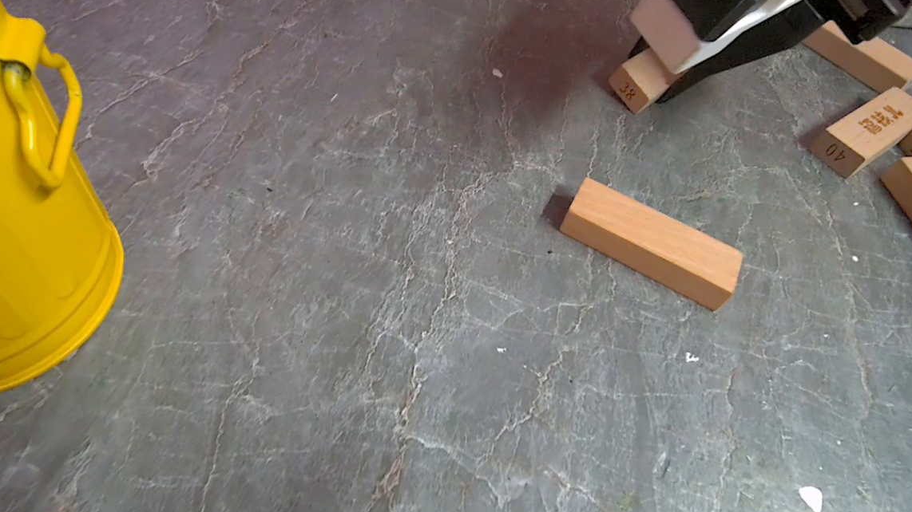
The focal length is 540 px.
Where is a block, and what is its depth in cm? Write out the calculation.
Location: (608, 222)
Edges: (640, 272), (668, 216)
Span in the image = √((668 - 640)² + (272 - 216)²) = 63 px
Real span ≈ 2.8 cm
Distance from the camera = focal length × real span / span in the image = 540 × 2.8 / 63 = 24.0 cm
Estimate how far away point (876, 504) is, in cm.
20.0
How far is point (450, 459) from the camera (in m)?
0.196
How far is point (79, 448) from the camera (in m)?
0.188
